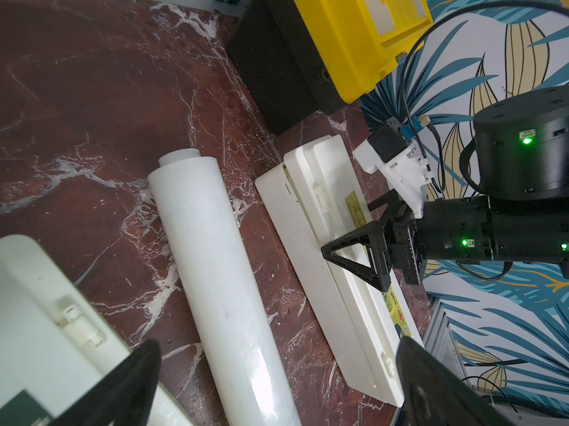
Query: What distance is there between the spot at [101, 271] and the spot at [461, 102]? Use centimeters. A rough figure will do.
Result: approx. 68 cm
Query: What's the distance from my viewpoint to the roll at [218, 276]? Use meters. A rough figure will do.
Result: approx. 0.22 m
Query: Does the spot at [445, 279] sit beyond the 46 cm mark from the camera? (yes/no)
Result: yes
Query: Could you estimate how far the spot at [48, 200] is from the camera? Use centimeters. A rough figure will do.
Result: approx. 19 cm
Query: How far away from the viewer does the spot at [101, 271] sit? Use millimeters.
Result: approx. 207 mm
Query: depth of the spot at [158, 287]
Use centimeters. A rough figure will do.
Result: approx. 23 cm
